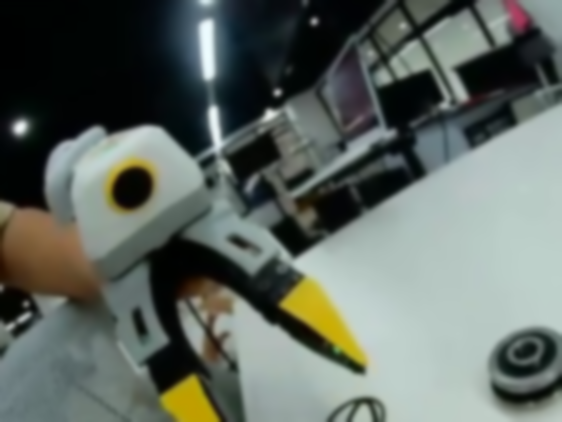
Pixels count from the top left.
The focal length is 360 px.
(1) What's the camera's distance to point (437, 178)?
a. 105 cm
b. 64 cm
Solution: b. 64 cm
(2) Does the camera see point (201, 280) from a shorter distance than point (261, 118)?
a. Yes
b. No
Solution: a. Yes
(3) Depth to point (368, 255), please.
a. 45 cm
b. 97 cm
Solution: a. 45 cm
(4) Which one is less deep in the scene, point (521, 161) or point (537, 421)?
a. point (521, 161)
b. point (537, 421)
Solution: b. point (537, 421)
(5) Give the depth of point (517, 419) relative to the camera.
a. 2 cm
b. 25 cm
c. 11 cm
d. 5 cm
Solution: c. 11 cm
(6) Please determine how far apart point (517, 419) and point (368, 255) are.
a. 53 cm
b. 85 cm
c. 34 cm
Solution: c. 34 cm
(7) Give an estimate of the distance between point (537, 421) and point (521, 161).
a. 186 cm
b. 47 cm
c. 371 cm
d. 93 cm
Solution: b. 47 cm
